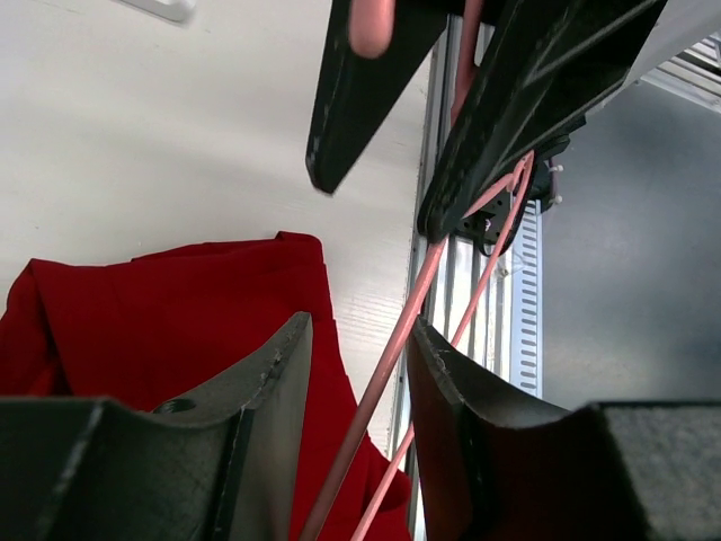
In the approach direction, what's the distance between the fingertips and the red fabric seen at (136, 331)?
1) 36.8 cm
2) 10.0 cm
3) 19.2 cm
2

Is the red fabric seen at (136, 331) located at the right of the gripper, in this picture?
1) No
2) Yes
1

